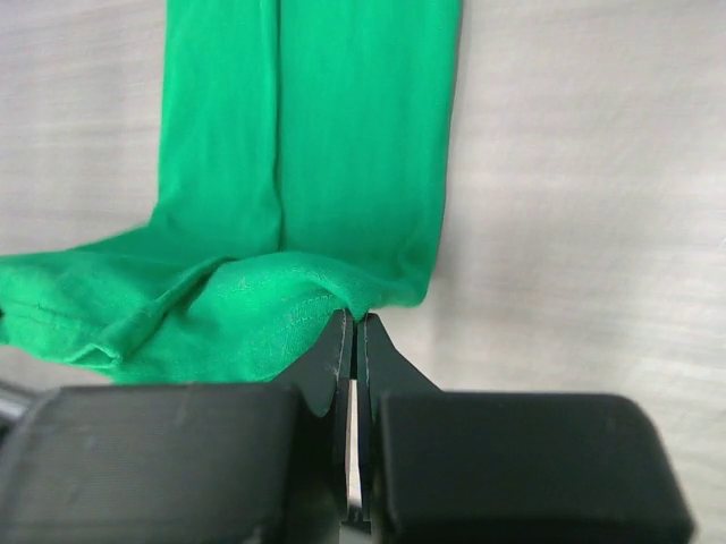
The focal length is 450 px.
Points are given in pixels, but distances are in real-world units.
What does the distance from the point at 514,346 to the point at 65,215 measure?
0.365m

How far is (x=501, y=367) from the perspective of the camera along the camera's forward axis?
234 mm

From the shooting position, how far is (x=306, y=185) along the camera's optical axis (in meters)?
0.271

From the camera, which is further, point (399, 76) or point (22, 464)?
point (399, 76)

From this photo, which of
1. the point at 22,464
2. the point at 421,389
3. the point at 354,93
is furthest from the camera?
the point at 354,93

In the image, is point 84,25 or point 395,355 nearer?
point 395,355

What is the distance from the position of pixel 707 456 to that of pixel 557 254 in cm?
11.2

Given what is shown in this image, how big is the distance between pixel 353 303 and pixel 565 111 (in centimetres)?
15.2

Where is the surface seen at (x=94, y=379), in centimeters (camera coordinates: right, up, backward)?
(-22.3, -8.9, -36.4)

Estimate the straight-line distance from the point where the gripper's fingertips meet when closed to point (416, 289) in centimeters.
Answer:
9.5

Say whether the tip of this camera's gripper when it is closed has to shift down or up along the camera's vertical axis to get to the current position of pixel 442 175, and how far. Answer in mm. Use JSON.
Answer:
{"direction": "up", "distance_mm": 70}

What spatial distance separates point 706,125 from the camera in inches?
7.64

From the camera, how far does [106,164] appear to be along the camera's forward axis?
34.4cm

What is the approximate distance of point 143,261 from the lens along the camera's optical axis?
0.699ft

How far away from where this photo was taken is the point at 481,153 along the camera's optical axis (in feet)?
0.763

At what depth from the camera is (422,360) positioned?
251 mm

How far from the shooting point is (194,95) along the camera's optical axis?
11.83 inches

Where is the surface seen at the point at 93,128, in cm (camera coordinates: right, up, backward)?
(-21.5, 11.3, -34.8)

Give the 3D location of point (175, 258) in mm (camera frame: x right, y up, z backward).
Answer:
(-116, 8, -271)

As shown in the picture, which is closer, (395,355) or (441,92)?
(395,355)

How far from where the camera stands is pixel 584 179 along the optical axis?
0.702 feet

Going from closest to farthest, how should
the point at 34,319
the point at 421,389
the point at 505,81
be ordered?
the point at 421,389 < the point at 34,319 < the point at 505,81

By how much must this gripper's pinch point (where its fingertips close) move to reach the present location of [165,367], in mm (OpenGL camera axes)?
(-84, -24, -42)

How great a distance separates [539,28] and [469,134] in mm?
60

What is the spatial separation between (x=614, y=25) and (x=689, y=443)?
197 mm

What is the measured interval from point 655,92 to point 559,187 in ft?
0.188

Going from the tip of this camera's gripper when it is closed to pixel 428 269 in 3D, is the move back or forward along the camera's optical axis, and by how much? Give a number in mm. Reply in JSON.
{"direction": "forward", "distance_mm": 93}
